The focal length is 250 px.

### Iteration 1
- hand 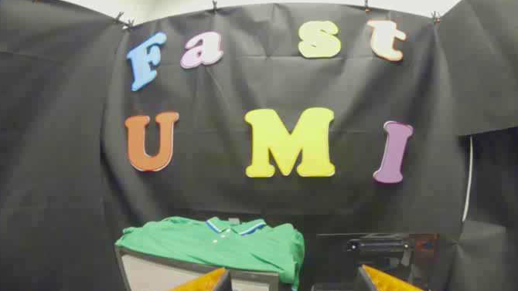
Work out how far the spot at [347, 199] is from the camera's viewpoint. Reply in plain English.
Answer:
The spot at [347, 199] sits about 0.946 m away.
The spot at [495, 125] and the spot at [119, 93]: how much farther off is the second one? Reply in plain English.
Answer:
The spot at [119, 93] sits 0.620 m further back.

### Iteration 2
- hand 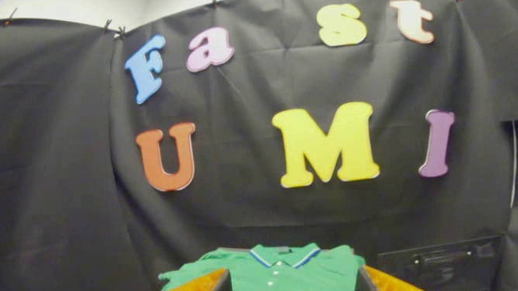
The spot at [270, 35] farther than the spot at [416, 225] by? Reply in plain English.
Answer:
About 0.138 m further away.
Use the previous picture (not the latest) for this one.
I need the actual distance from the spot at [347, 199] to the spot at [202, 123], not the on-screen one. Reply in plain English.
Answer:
I'd say 0.731 m.
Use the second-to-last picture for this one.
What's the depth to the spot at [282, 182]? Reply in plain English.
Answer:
It's 1.007 m away.
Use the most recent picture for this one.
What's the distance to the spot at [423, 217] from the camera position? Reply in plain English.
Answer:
Maybe 0.778 m.
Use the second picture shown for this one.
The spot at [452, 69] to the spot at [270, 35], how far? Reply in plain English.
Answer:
Roughly 0.759 m.
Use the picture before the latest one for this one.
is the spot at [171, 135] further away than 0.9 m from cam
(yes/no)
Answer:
yes
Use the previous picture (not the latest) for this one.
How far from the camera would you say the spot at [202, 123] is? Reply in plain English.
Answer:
Approximately 1.102 m.
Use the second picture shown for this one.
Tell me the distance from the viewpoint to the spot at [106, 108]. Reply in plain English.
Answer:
Looks like 1.044 m.
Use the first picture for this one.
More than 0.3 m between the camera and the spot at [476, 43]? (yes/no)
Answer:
yes
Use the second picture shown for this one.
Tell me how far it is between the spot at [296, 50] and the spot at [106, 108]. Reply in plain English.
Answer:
My estimate is 0.923 m.
